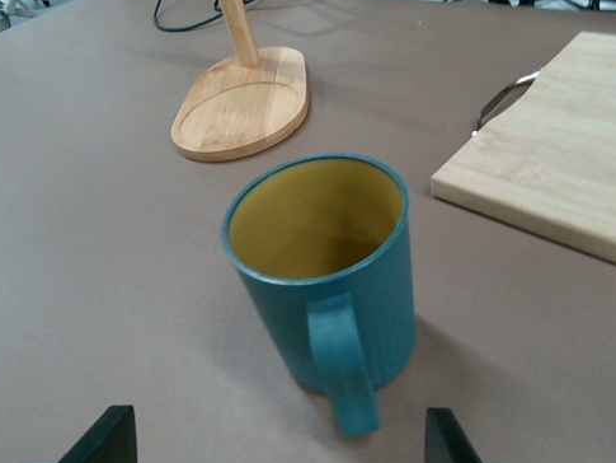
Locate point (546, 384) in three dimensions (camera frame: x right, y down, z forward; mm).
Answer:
(115, 74, 233)

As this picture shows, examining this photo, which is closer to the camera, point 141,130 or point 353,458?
point 353,458

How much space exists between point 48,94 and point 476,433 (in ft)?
2.24

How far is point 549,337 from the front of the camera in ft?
0.82

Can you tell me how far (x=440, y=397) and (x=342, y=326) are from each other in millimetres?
91

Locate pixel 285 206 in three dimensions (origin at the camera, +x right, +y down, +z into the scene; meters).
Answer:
(-0.012, -0.013, 0.255)

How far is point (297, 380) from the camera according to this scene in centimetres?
25.9

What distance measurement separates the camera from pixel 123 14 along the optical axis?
890 millimetres

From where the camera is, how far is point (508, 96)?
42.0 centimetres

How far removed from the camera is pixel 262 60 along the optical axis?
56.8cm

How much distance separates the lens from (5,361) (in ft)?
1.06

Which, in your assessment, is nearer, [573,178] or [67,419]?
[67,419]

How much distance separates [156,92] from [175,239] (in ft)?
0.95

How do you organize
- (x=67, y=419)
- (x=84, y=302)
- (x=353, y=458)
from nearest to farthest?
(x=353, y=458), (x=67, y=419), (x=84, y=302)

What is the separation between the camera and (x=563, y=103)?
0.37 metres

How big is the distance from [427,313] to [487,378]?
0.165ft

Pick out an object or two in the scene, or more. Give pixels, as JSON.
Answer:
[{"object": "cup", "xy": [320, 271]}]

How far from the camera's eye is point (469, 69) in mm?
473
